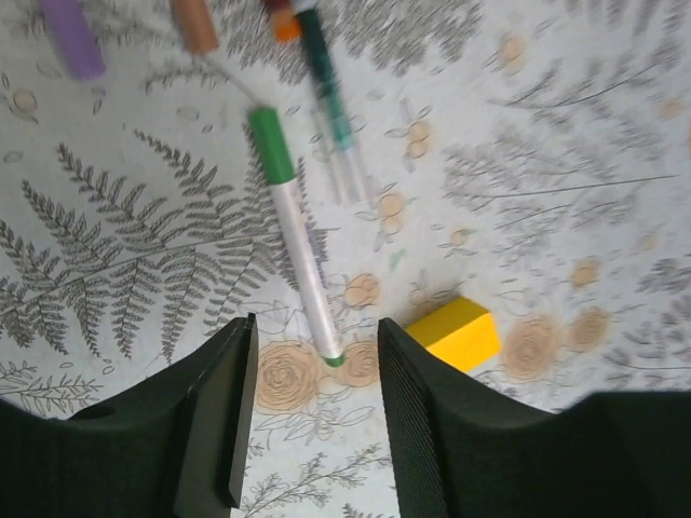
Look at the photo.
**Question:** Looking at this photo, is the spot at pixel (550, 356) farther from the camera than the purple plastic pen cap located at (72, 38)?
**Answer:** yes

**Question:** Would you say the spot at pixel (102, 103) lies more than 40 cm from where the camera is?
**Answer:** no

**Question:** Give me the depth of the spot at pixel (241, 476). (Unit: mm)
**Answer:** 120 mm, roughly.

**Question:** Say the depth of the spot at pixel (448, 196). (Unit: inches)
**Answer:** 9.2 in from the camera.

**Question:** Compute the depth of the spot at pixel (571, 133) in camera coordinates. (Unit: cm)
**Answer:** The depth is 25.0 cm.

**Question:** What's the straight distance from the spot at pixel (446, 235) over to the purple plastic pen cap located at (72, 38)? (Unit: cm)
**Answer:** I get 18.1 cm.

